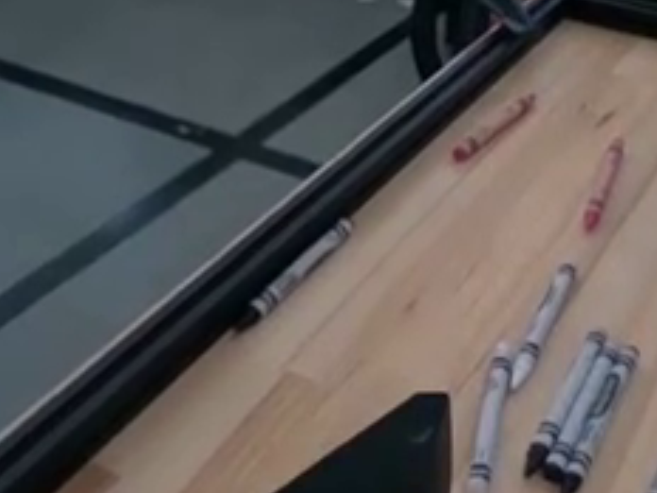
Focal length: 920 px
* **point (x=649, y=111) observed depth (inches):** 22.6
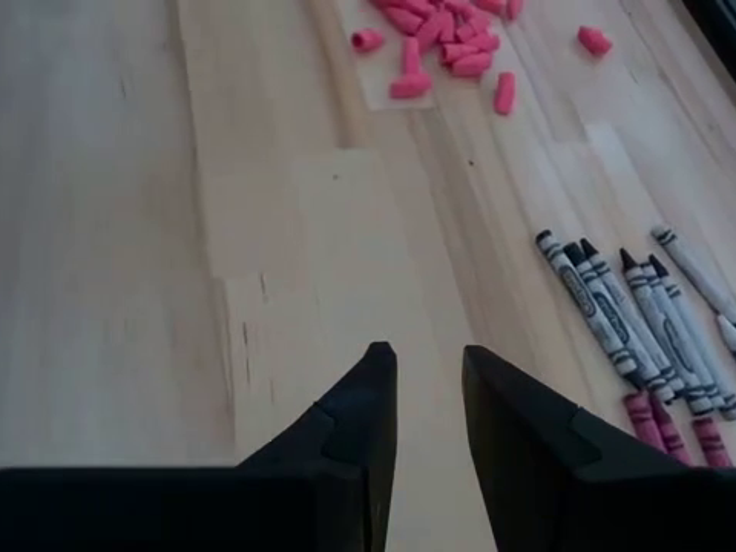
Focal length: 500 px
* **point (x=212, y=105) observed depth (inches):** 10.3
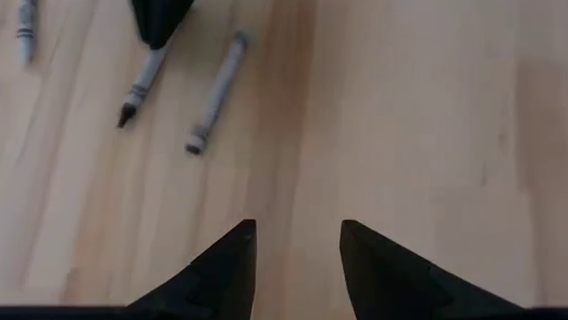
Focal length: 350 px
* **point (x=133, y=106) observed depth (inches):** 8.0
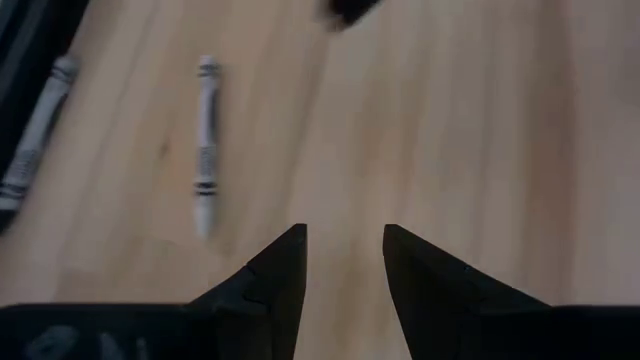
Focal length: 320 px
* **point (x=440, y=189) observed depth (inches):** 6.3
